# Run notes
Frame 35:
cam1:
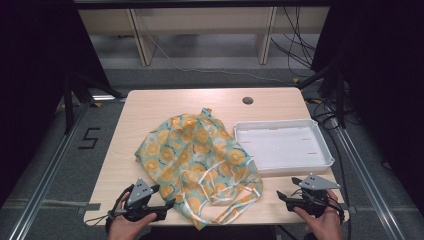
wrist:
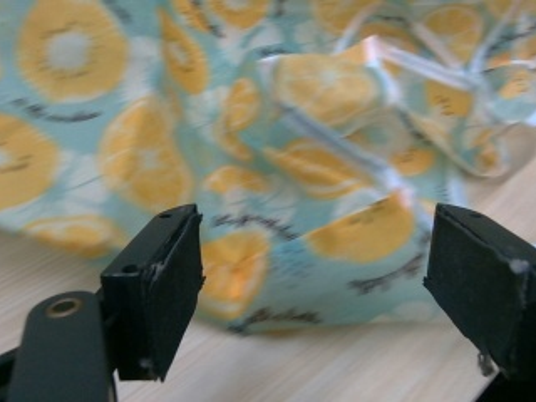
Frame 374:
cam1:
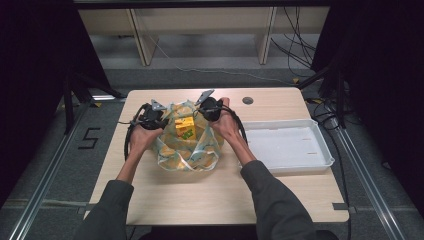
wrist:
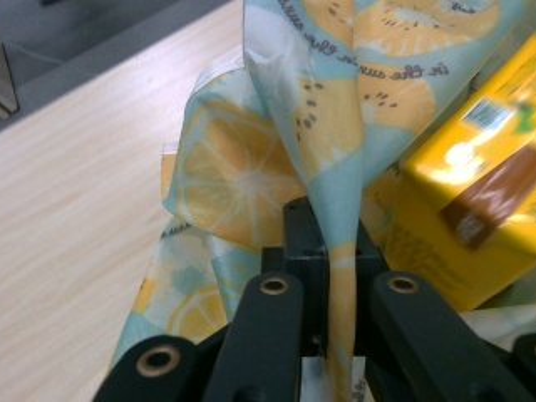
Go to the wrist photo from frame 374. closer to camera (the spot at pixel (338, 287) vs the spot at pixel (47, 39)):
the spot at pixel (338, 287)
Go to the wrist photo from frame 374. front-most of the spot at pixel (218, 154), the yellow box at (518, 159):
the yellow box at (518, 159)
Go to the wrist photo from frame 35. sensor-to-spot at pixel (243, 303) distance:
14.3 centimetres
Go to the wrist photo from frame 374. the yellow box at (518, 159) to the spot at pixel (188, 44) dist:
30.5 centimetres
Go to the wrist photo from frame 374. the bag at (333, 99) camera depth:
8.1 centimetres
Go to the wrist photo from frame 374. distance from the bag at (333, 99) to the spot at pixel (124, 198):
21.4 centimetres
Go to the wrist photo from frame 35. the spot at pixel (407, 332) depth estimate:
15.2 centimetres
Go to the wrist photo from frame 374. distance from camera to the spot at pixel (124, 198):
26.0 centimetres
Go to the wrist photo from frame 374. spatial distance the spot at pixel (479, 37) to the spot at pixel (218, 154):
9.6 centimetres
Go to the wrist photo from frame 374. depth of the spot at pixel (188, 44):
33.0 centimetres
